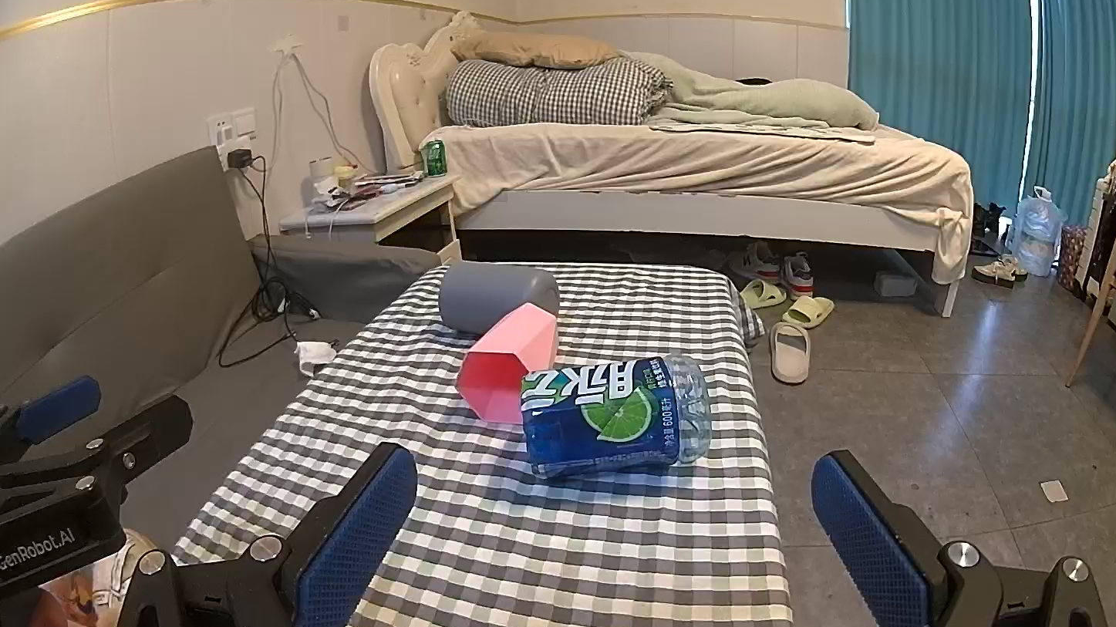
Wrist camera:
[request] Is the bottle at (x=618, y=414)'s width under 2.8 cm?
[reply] no
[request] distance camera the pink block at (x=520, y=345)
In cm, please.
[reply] approx. 33.2 cm
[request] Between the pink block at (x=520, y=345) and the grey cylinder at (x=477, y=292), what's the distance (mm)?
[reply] approx. 120 mm
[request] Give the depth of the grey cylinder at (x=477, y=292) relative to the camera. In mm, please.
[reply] approx. 427 mm
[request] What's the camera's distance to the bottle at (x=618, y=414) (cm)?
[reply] approx. 26.8 cm
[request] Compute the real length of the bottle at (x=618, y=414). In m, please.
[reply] approx. 0.109 m
